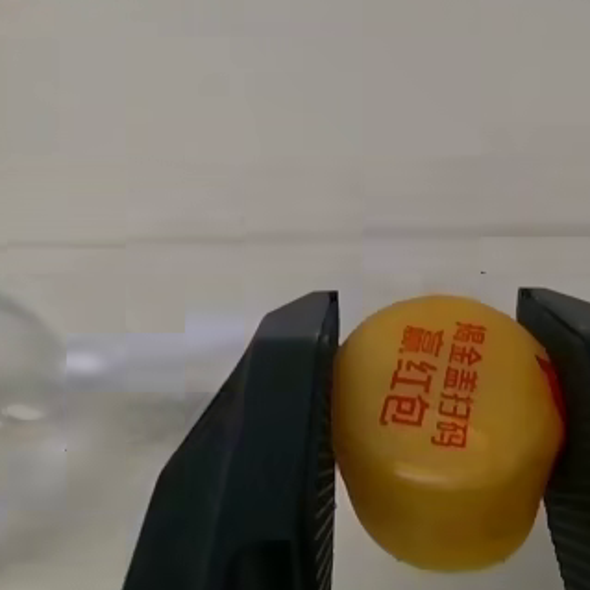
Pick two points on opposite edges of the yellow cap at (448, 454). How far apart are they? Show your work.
Actual size ≈ 3.1 cm
Edges: (448, 296), (448, 570)
Size in the image = 570 - 296 = 274 px
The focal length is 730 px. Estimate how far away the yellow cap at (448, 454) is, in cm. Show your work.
Depth = focal length × actual size / size in the image = 730 × 3.1 / 274 = 8.3 cm
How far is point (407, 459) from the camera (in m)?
0.07
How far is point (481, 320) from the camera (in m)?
0.08
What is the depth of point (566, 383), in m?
0.08
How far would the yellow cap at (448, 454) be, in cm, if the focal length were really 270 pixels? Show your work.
Depth = focal length × actual size / size in the image = 270 × 3.1 / 274 = 3.1 cm
